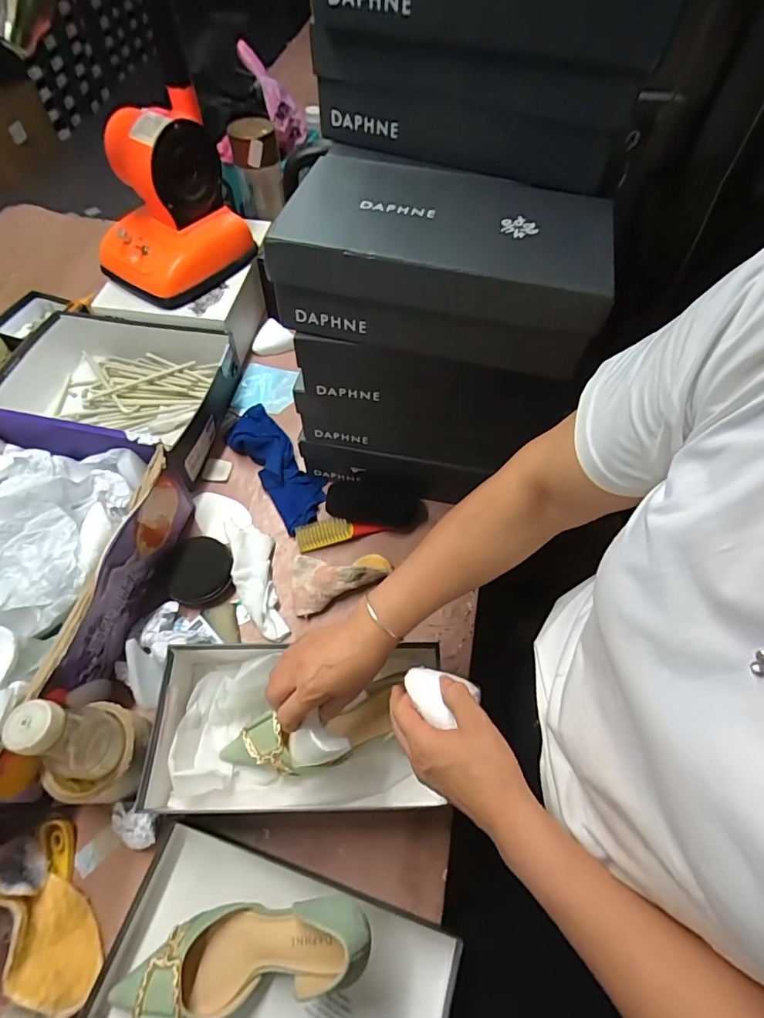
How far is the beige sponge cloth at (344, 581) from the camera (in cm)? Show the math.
Edges: (292, 572), (393, 570)
Actual size: about 13.4 cm
Size in pixels = sqrt((393 - 292)^2 + (572 - 570)^2) = 101 px
Focal length: about 490 px
Distance from the camera = focal length * actual size / size in pixels = 490 * 13.4 / 101 = 65.0 cm
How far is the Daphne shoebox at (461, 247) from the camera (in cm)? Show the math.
Edges: (270, 230), (613, 298)
Actual size: about 35.4 cm
Size in pixels = sqrt((613 - 270)^2 + (298 - 230)^2) = 350 px
Distance from the camera = focal length * actual size / size in pixels = 490 * 35.4 / 350 = 49.6 cm
